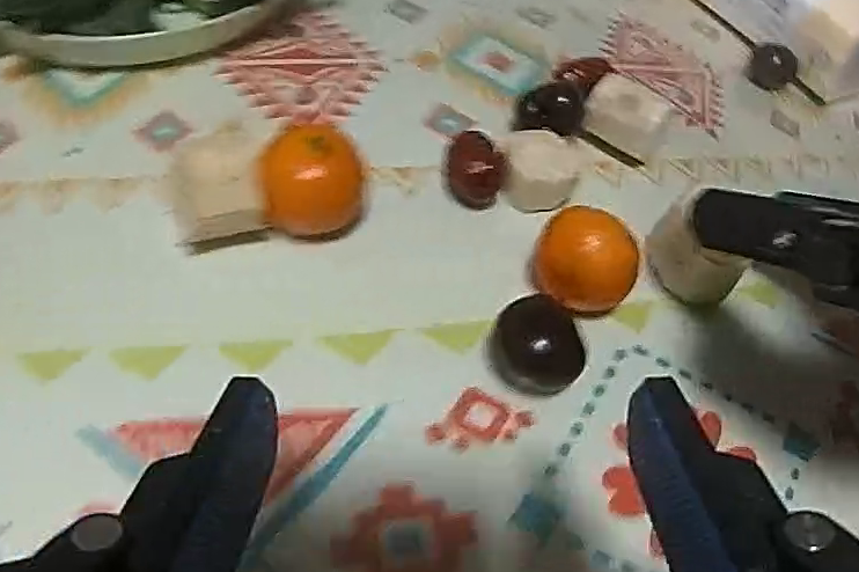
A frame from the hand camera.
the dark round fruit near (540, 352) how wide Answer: 29 mm
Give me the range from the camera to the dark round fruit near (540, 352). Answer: 195 mm
